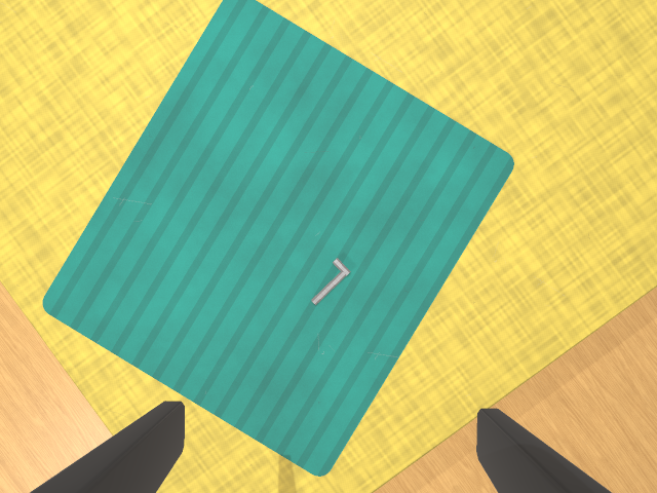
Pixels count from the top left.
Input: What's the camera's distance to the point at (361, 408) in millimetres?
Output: 337 mm.
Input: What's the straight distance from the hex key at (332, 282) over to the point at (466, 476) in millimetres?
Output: 899 mm.
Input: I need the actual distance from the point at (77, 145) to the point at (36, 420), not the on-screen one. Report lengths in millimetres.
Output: 956 mm.
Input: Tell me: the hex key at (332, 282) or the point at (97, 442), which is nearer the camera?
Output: The hex key at (332, 282).
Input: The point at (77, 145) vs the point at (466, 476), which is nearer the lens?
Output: The point at (77, 145).
